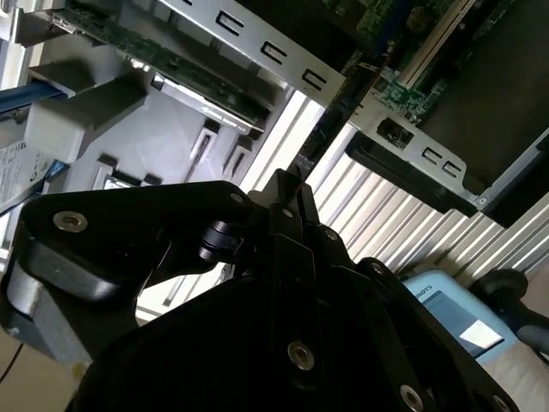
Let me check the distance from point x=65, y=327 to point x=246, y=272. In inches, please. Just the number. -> 2.0
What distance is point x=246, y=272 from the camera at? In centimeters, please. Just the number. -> 10.5
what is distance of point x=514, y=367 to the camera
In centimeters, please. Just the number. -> 57.9
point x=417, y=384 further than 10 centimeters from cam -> No
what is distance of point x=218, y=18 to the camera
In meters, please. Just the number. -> 0.143
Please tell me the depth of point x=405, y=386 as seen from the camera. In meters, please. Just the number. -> 0.064
